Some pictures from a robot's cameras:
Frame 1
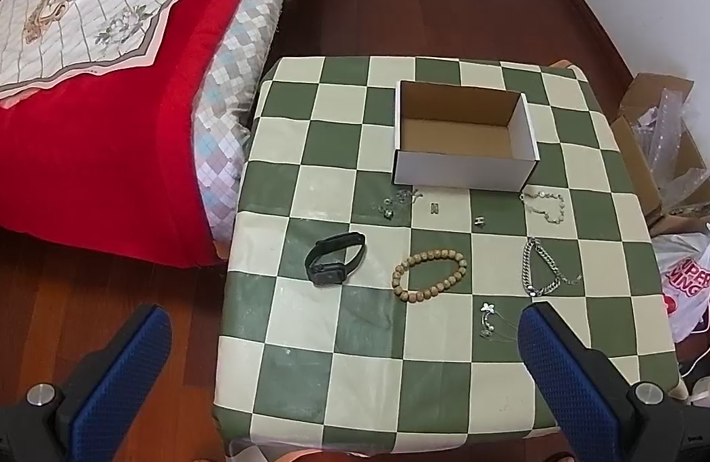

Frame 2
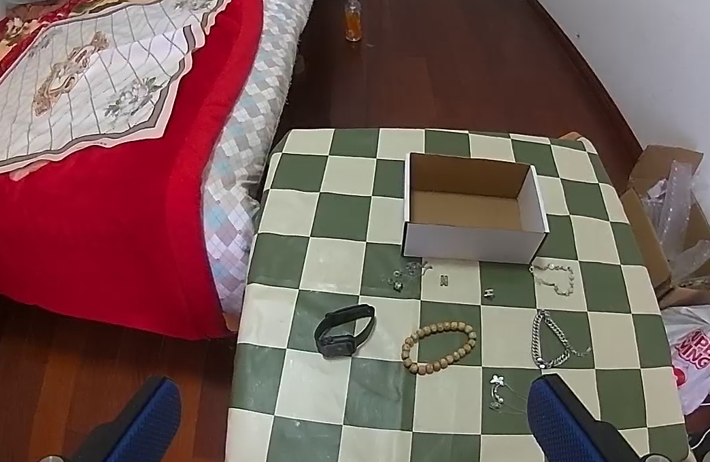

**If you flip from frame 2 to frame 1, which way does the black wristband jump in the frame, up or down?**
up

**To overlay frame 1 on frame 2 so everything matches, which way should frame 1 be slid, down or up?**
down

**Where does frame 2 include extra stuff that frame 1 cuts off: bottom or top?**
top

